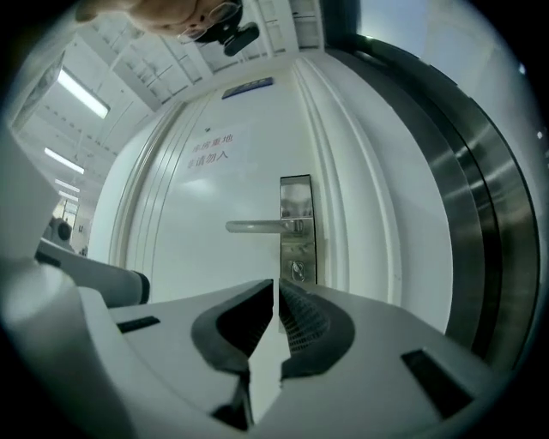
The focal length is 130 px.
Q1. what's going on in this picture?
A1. a gripper with dark fingertips is pointed at a white door with a silver handle, while part of a person's face with glasses shows at the top and ceiling lights glow on the left.

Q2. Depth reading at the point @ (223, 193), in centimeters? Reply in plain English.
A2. It's about 33.2 centimeters away.

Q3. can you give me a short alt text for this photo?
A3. fisheye view of a gripper in front of a closed white door with a metal lever handle.

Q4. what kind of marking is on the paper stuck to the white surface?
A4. red chinese characters

